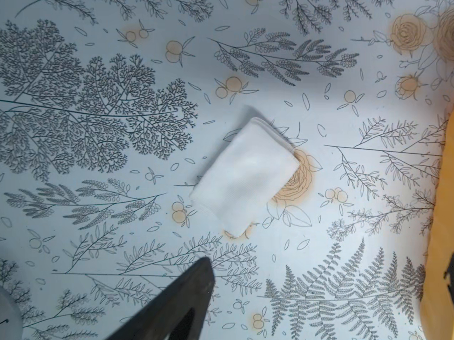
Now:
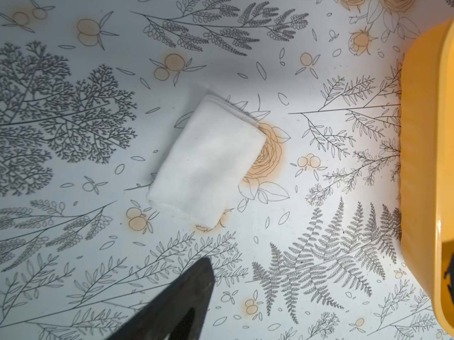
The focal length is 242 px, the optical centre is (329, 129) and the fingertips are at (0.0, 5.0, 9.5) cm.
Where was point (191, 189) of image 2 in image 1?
[226, 197]
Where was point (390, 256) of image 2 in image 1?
[406, 314]
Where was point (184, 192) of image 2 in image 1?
[220, 198]
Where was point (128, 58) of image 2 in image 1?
[198, 76]
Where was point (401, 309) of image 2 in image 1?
out of view
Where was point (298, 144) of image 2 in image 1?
[328, 176]
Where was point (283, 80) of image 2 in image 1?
[324, 113]
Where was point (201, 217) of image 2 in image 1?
[230, 224]
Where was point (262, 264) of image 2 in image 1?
[276, 283]
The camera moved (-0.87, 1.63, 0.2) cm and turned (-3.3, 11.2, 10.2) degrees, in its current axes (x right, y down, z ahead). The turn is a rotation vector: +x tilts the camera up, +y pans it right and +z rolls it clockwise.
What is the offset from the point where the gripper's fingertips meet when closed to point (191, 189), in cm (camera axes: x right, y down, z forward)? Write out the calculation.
Match in image 1: (226, 197)
Lens distortion: small
Corrected for the turn = (226, 197) rotated by (3.3, -11.2, -10.2) degrees = (181, 212)
Disparity in y = 212 - 189 = 23 px
Pixels from centre = 212 - 129 = 83 px
Depth = (focal length * move down - pixels from centre * move ahead) / disparity = (242 * 1.63 - 83 * 0.2) / 23 = (394.46 - 16.6) / 23 = 377.86 / 23 = 16.4 cm
Right of the camera: about -9.3 cm
Down from the camera: about 3.8 cm
Offset = (right, down, depth) - fingertips = (-9.3, 3.8, 16.4) - (0.0, 5.0, 9.5) = (-9.3, -1.2, 6.9) cm
Is that point where the fingertips would close? no
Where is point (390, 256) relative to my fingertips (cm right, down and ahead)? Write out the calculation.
Match in image 1: (406, 314)
Lens distortion: small, but non-square pixels can throw off triangulation
Depth by eye: about 23.7 cm
Right of the camera: about 6.0 cm
Down from the camera: about 11.6 cm
Offset = (right, down, depth) - fingertips = (6.0, 11.6, 23.7) - (0.0, 5.0, 9.5) = (6.0, 6.6, 14.2) cm
Is that point where the fingertips would close? no
